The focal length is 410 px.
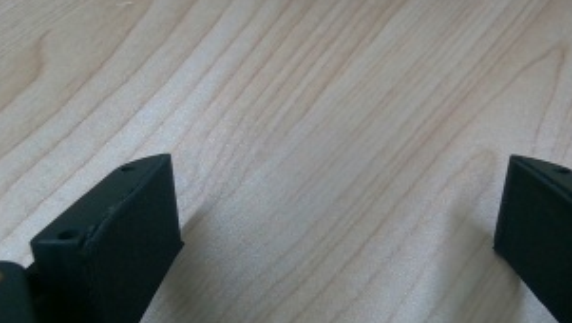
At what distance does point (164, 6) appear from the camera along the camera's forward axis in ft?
0.461

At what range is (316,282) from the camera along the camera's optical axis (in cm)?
9.7

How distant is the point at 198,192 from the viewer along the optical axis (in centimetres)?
10.9

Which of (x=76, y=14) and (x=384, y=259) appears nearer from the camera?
(x=384, y=259)

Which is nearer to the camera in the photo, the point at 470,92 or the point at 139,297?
the point at 139,297

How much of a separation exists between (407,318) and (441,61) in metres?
0.077

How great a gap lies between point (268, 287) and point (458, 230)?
0.049 m

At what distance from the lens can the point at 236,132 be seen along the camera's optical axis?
0.383 feet

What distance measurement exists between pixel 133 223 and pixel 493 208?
85mm

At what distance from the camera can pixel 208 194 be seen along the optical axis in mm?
108

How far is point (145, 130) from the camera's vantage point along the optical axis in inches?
4.66

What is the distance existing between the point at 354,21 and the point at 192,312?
0.326ft

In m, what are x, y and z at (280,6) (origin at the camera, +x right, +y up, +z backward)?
(-0.002, 0.051, -0.138)

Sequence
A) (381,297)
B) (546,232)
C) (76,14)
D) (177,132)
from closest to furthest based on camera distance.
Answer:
(546,232), (381,297), (177,132), (76,14)

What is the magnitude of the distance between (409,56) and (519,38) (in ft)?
0.121

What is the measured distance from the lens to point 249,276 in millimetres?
98

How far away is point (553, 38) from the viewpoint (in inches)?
5.07

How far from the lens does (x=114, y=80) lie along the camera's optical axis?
127 millimetres

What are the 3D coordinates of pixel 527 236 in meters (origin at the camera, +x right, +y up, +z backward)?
(0.048, -0.015, -0.078)

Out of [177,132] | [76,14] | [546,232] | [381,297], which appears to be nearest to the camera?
[546,232]

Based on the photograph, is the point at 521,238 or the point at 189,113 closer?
the point at 521,238

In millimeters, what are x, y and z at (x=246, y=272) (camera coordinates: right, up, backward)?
(-9, -27, -99)

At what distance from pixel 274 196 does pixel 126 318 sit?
0.156ft
